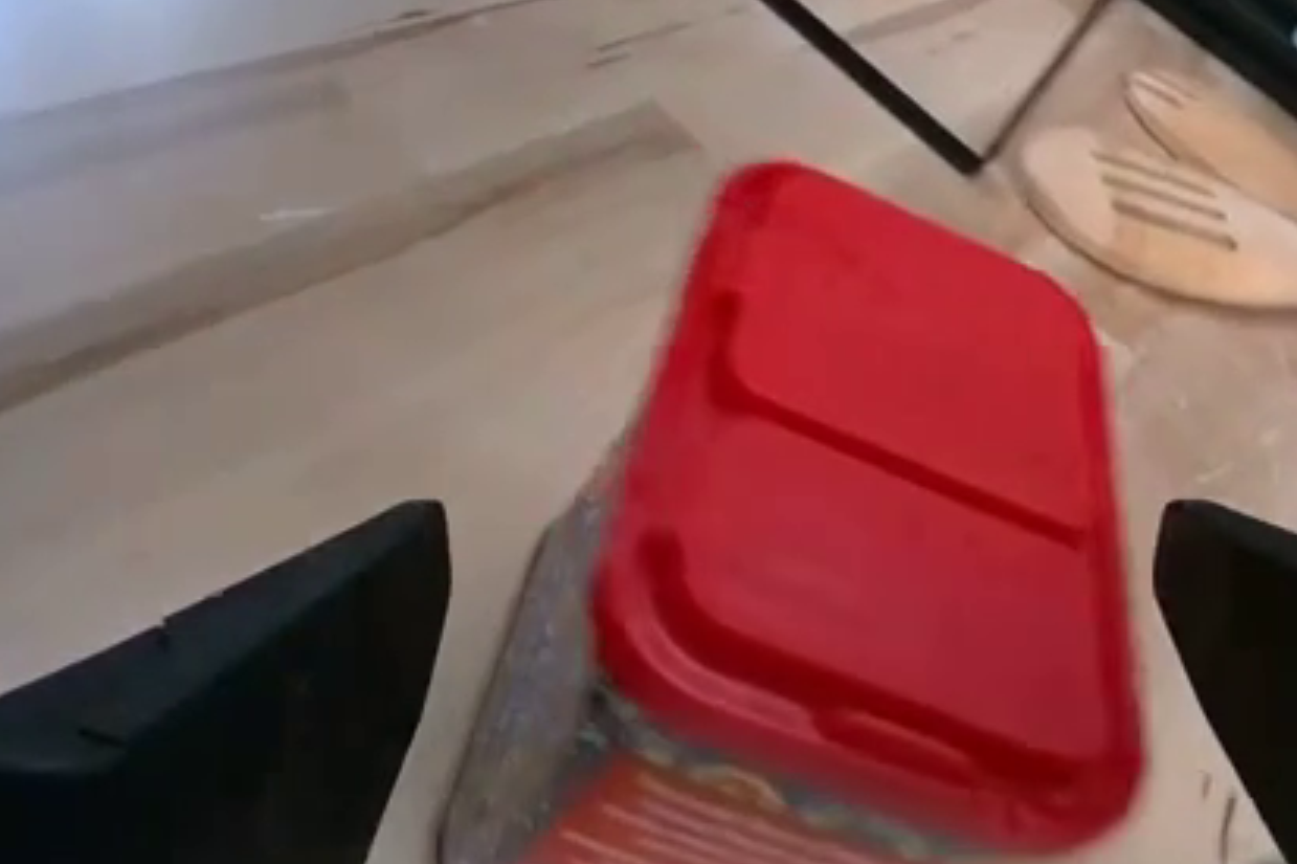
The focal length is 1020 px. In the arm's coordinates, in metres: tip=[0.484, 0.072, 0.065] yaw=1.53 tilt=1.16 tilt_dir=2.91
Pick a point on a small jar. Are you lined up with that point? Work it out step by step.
Small jar: pixel (811, 702)
Where the gripper would land if lowered straight down: (779, 547)
Gap right in the picture ≈ -0.007 m, after correcting for the viewing angle (in raw pixels, the point is right of the landing spot)
Gap up in the picture ≈ -0.026 m
Picture right, in the arm's axes = (cos(yaw), sin(yaw)) = (cos(1.53), sin(1.53)) = (0.041, 0.999)
Picture up, in the arm's axes = (-sin(yaw), cos(yaw)) = (-0.999, 0.041)
Move = gap right × picture right + gap up × picture up = -0.007 × (0.041, 0.999) + (-0.026) × (-0.999, 0.041) = (0.026, -0.008) m
New position = tip + move = (0.484, 0.072) + (0.026, -0.008) = (0.510, 0.064) m
Distance to move = √(0.026² + (-0.008)²) = 0.027 m
Lined up (within 0.02 m)? 0.027 ≥ 0.02, so no
